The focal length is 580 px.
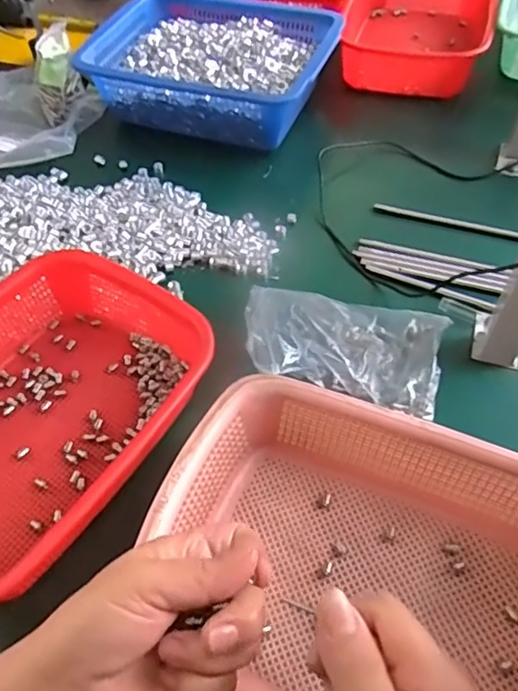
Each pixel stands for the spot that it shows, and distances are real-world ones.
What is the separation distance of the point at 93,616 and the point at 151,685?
0.158ft

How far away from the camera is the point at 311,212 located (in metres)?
0.682

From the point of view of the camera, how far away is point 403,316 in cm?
58.9

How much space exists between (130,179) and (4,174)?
16.3 cm

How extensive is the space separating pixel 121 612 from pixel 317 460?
0.244 meters

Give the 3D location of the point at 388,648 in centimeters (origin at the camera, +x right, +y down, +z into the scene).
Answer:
(5.5, 12.9, 25.3)

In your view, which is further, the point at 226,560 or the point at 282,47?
the point at 282,47

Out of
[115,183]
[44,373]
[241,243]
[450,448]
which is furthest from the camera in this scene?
[115,183]

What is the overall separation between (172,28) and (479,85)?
45.9 centimetres

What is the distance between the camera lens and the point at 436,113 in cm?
84.0

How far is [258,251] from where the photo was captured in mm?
644

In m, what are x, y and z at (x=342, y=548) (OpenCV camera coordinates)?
(0.063, 0.153, 0.446)

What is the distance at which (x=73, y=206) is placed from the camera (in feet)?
2.226

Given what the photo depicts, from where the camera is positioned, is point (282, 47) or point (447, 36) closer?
point (282, 47)

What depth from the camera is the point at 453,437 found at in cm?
41.1

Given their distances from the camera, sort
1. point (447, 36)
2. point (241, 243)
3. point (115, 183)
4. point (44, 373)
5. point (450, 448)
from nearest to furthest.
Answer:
point (450, 448) → point (44, 373) → point (241, 243) → point (115, 183) → point (447, 36)

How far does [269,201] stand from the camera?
0.699m

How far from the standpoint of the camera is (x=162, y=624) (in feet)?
0.895

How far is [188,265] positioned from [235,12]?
44.3cm

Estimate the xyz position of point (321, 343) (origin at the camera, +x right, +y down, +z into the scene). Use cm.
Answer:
(5.5, -0.2, 51.6)

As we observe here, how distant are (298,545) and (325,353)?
0.164 meters

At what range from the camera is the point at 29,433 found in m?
0.500

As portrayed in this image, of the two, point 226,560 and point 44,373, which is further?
point 44,373
